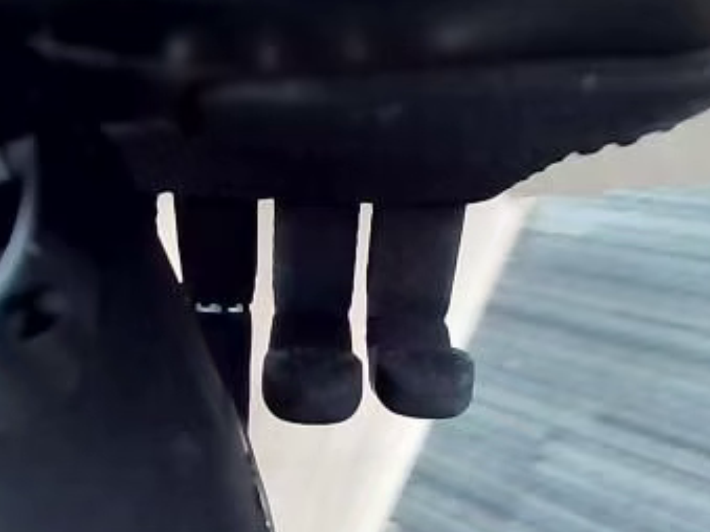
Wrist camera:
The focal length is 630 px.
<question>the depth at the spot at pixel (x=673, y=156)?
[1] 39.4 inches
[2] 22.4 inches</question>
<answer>2</answer>
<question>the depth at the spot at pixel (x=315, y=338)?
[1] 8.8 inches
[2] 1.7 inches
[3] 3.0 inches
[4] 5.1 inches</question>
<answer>4</answer>
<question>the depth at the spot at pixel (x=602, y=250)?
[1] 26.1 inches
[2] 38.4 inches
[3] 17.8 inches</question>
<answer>1</answer>
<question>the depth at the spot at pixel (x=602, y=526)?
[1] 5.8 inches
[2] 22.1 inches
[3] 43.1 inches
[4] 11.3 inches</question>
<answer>2</answer>
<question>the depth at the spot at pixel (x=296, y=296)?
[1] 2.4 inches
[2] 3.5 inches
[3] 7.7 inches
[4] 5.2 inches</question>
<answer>4</answer>
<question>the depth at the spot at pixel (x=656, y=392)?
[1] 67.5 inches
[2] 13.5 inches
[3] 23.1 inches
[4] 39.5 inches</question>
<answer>3</answer>
